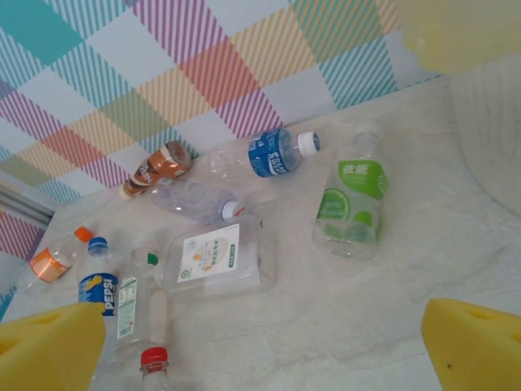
required lateral move for the green-label bottle near column 352, row 204 ... Right.
